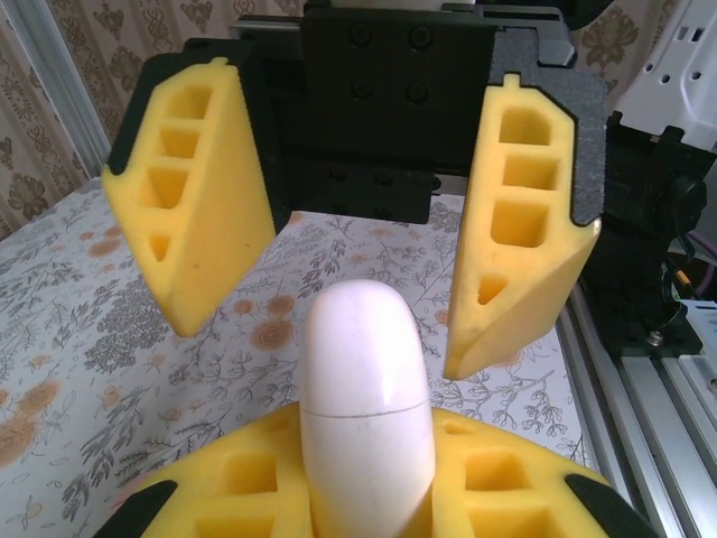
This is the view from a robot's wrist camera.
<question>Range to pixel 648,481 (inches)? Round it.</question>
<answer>Maybe 11 in.</answer>
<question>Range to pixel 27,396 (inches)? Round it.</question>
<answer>Maybe 15 in.</answer>
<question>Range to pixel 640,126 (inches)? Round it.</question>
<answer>Maybe 13 in.</answer>
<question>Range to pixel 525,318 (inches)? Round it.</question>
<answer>Maybe 3 in.</answer>
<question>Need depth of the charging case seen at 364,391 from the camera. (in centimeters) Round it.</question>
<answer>About 6 cm.</answer>
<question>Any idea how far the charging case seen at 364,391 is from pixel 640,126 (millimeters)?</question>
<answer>~352 mm</answer>
